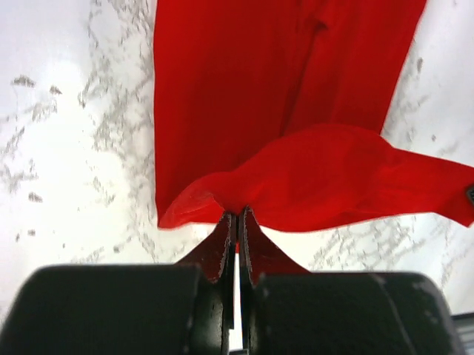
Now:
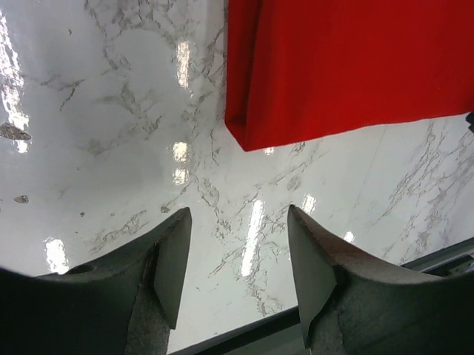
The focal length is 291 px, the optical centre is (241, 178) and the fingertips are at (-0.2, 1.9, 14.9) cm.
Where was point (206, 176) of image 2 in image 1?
[145, 233]
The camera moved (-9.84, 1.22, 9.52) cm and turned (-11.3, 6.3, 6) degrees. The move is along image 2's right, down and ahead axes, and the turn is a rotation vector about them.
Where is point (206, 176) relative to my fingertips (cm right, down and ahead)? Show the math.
In image 1: (145, 233)
Lens distortion: small
With the camera's turn undone = (145, 233) rotated by (11.3, -6.3, -6) degrees = (114, 188)
Disparity in x = 114 - 206 = -92 px
Pixels from centre = 114 - 241 = -127 px
Depth = (focal length * move right - pixels from centre * move ahead) / disparity = (291 * (-9.84) - (-127) * 9.52) / (-92) = (-2863.44 - (-1209.04)) / (-92) = -1654.4 / (-92) = 18.0 cm
Right of the camera = (x - centre x) * depth / focal length = (206 - 241) * 18.0 / 291 = -2.2 cm
Down from the camera = (y - centre y) * depth / focal length = (176 - 178) * 18.0 / 291 = -0.1 cm
Offset = (right, down, depth) - fingertips = (-2.2, -0.1, 18.0) - (-0.2, 1.9, 14.9) = (-2.0, -2.0, 3.1) cm
Between the fingers? no
